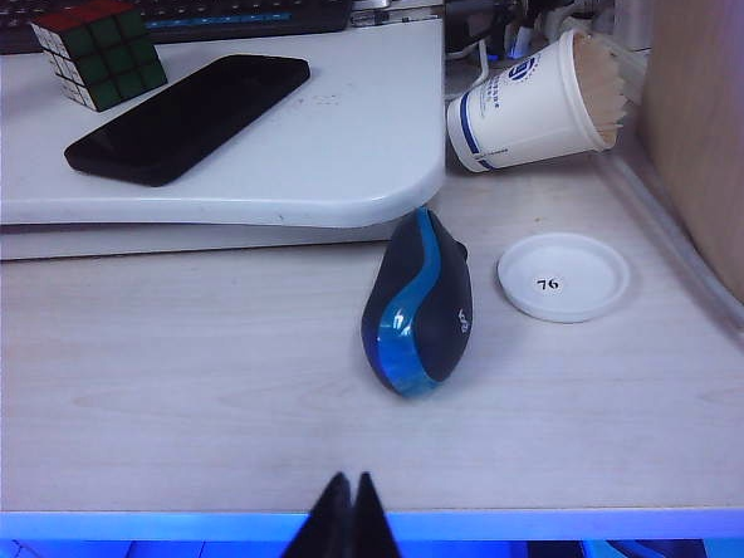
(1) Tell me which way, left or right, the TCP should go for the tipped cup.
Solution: Right.
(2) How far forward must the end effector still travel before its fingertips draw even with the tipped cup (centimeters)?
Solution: About 27.4 centimeters.
